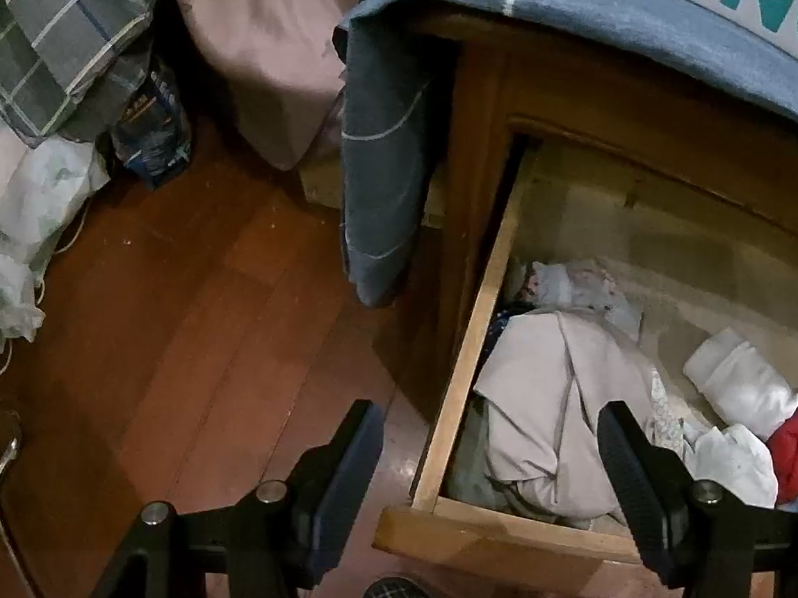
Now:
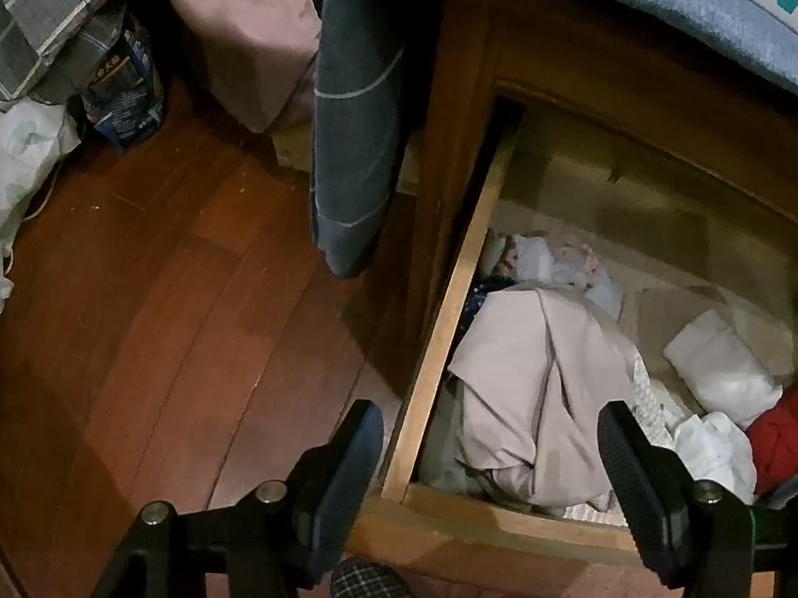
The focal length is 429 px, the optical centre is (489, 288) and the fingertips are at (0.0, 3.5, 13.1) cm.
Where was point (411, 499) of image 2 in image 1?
[441, 510]
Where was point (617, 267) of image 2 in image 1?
[637, 290]
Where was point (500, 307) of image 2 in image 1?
[521, 329]
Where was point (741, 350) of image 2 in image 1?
[759, 364]
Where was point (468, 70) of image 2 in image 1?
[484, 109]
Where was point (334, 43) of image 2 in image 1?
[358, 88]
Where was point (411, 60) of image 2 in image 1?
[430, 100]
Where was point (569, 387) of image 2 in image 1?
[588, 403]
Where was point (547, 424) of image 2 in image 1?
[568, 438]
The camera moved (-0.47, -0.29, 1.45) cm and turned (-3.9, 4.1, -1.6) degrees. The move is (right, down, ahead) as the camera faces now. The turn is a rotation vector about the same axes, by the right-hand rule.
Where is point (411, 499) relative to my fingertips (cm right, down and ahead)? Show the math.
Same point in image 1: (441, 510)
Lens distortion: too large to triangulate
Depth by eye: about 17.2 cm
Right of the camera: about -3.4 cm
Down from the camera: about 9.4 cm
Offset = (right, down, depth) - fingertips = (-3.4, 9.4, 17.2) - (0.0, 3.5, 13.1) = (-3.4, 5.9, 4.1) cm
Between the fingers? no
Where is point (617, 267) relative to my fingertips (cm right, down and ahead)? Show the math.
Same point in image 1: (637, 290)
Lens distortion: too large to triangulate
Depth by eye: about 32.3 cm
Right of the camera: about 10.0 cm
Down from the camera: about -1.6 cm
Offset = (right, down, depth) - fingertips = (10.0, -1.6, 32.3) - (0.0, 3.5, 13.1) = (10.0, -5.1, 19.2) cm
Between the fingers? no
